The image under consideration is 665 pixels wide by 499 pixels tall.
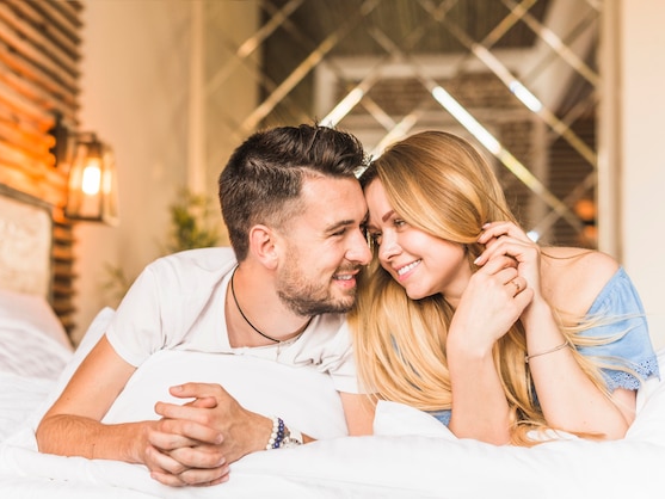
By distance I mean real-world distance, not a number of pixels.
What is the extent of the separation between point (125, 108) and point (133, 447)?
2.54 metres

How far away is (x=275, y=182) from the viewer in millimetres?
1548

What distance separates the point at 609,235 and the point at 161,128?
249cm

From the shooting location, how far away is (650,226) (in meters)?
3.09

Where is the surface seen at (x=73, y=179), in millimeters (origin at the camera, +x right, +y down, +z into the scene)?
(-949, -256, 2687)

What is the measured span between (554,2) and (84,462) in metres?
4.18

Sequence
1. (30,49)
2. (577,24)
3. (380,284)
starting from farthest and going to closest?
(577,24) → (30,49) → (380,284)

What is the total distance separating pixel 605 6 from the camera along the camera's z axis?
4.06 meters

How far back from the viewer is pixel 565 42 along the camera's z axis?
174 inches

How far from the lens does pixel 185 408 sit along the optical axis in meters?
1.10

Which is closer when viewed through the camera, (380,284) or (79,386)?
(79,386)

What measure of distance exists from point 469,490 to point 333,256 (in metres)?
0.61

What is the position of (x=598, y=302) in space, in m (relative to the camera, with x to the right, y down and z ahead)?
(0.55, 0.11, 1.55)

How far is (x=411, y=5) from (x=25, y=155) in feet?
9.57

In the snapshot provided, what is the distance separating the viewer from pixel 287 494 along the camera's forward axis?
99 centimetres

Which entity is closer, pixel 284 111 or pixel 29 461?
pixel 29 461

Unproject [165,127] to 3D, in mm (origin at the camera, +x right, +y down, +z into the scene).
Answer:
(-929, -680, 4090)

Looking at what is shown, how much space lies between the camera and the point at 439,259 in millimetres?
1542

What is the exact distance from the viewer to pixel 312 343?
1.59m

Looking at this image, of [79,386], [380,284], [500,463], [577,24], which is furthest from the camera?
[577,24]

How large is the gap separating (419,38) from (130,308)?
3.55 meters

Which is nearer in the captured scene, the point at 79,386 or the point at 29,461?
the point at 29,461

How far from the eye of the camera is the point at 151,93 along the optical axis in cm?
384
